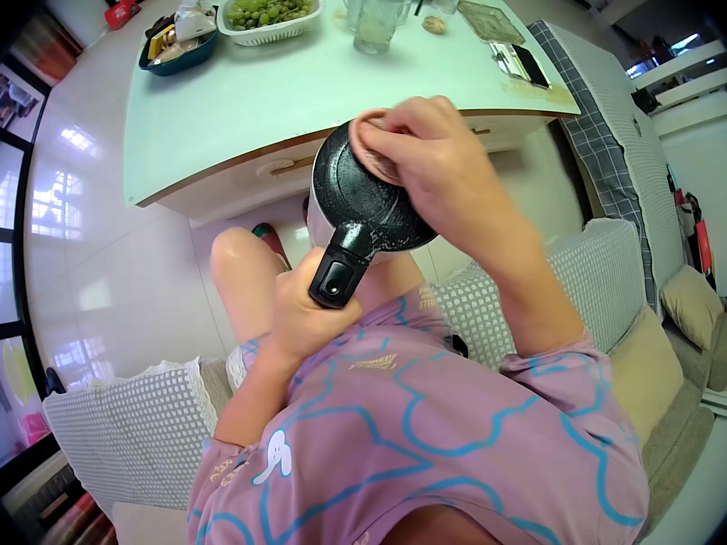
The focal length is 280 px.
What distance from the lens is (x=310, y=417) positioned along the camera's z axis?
0.751ft

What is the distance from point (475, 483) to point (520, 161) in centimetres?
110.2

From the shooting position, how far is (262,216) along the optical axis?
84.0 centimetres

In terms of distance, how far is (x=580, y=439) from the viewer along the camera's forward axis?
0.14 m

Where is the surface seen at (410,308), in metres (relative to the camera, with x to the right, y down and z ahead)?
(0.082, 0.063, 0.481)

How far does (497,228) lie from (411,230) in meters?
0.08

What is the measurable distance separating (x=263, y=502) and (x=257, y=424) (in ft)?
0.46

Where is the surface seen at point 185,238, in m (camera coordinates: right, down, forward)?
(-0.677, -0.135, 0.900)

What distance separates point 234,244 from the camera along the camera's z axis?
41.9cm

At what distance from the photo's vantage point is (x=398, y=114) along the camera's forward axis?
0.18 m

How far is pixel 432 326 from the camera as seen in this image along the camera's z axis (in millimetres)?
489

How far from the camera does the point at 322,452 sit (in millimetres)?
187

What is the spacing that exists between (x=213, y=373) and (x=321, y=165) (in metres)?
0.52

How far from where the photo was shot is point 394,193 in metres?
0.23

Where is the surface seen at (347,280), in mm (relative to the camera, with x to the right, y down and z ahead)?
(-13, 7, 225)

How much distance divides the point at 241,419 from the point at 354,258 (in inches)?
9.49

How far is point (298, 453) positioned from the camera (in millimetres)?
186

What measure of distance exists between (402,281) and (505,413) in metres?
0.30
